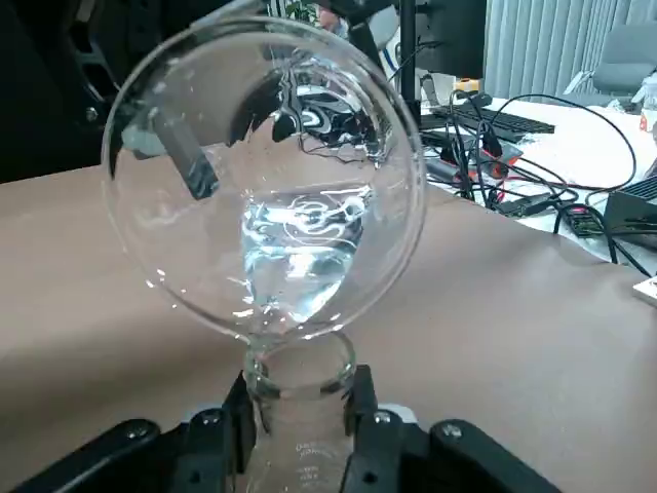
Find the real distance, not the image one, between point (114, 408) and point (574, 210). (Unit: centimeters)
59.0 cm
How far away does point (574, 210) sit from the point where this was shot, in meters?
0.544 m
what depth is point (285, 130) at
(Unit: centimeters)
19.0 cm
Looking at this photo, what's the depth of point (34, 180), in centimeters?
106.6 cm
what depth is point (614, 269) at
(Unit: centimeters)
42.9 cm
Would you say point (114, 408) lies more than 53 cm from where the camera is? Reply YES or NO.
NO
